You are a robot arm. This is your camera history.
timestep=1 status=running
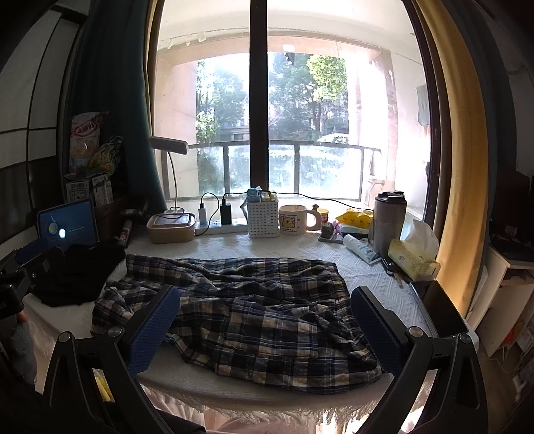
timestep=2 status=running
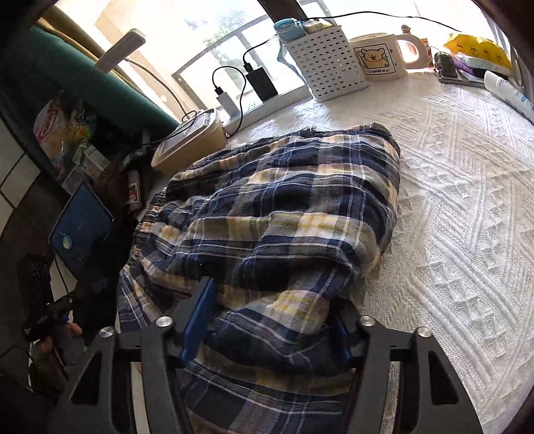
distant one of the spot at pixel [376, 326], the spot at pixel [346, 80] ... The spot at pixel [346, 80].
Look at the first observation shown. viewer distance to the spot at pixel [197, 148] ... 213 centimetres.
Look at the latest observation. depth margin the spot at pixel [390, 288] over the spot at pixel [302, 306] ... 3 centimetres.
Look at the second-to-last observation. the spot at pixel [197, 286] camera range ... 36 centimetres.
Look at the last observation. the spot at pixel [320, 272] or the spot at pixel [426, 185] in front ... The spot at pixel [320, 272].
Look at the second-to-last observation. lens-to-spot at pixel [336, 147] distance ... 206 centimetres.
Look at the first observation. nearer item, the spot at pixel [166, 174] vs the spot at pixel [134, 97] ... The spot at pixel [134, 97].
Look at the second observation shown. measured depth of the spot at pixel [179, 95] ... 162 centimetres.
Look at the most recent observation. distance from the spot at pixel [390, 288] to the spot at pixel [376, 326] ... 5 centimetres.
